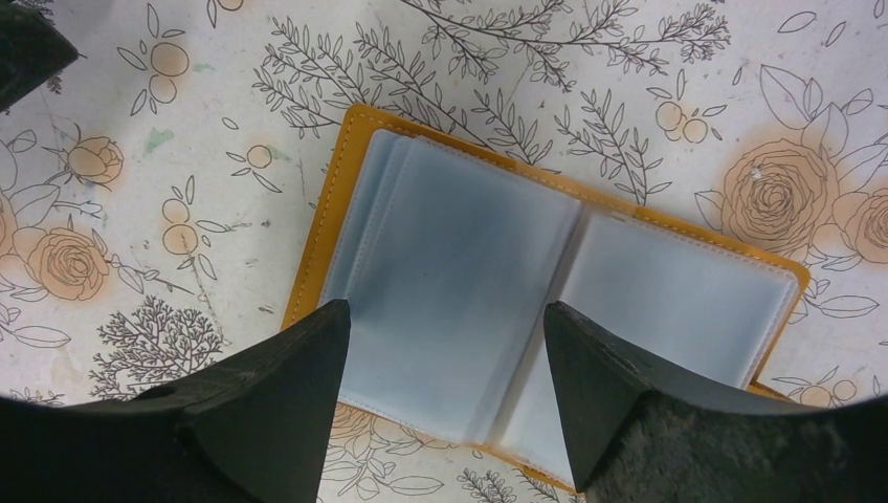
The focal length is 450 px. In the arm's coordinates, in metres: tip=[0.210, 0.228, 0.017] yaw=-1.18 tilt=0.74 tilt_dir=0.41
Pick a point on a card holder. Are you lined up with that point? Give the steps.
Card holder: pixel (458, 238)
Spot straight below the gripper: (446, 312)
Error right in the image ≈ 0.005 m
Error up in the image ≈ 0.024 m
Image right, in the arm's axes = (cos(yaw), sin(yaw)) = (cos(-1.18), sin(-1.18)) = (0.381, -0.925)
Image up, in the arm's axes = (-sin(yaw), cos(yaw)) = (0.925, 0.381)
Move = error right × image right + error up × image up = 0.005 × (0.381, -0.925) + 0.024 × (0.925, 0.381) = (0.024, 0.005) m
New position = tip + move = (0.210, 0.228) + (0.024, 0.005) = (0.234, 0.233) m
Distance to move = √(0.024² + 0.005²) = 0.025 m
Lined up (within 0.02 m)? 0.025 ≥ 0.02, so no
